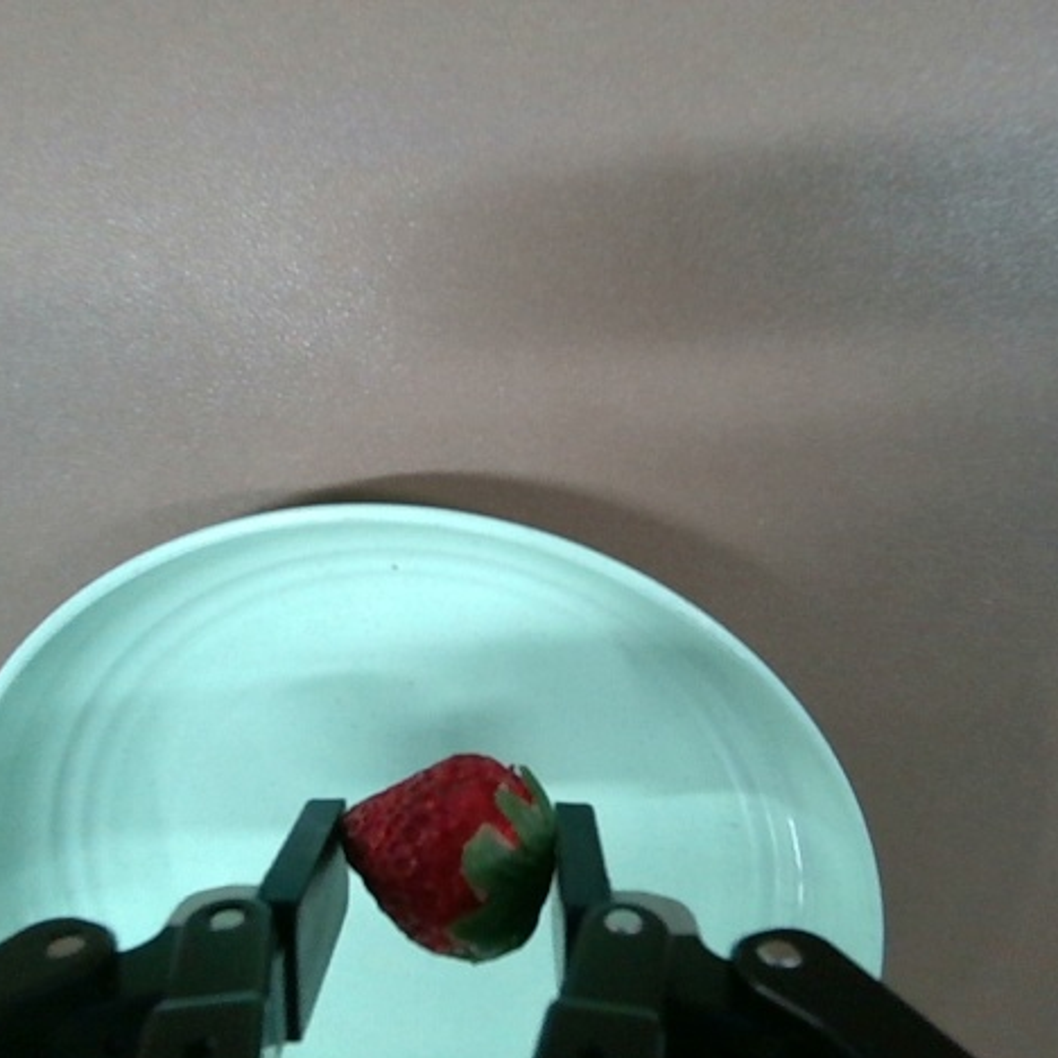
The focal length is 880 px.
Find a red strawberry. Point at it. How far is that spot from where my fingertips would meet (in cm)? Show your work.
Where the fingertips would meet: pixel (447, 883), depth: about 16.4 cm
Red strawberry: pixel (441, 871), depth: about 13.2 cm
Forward = object depth - fingertip depth = 13.2 - 16.4 = -3.2 cm
Right of the fingertips: about 0.1 cm
Down from the fingertips: about -1.4 cm
Straight-line distance = sqrt(forward^2 + right^2 + down^2) = sqrt((-3.2)^2 + 0.1^2 + (-1.4)^2) = 3.5 cm
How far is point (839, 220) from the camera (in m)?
0.16
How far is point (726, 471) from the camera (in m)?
0.17
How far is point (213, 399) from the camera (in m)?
0.18
